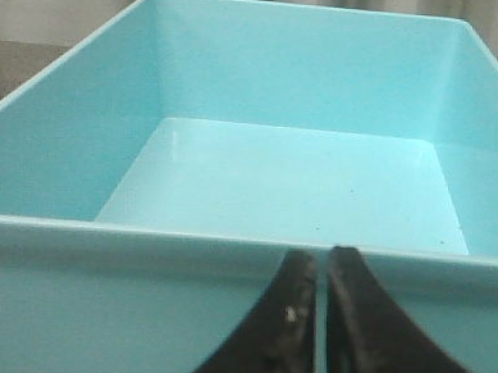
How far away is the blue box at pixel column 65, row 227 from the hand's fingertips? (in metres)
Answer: 0.107
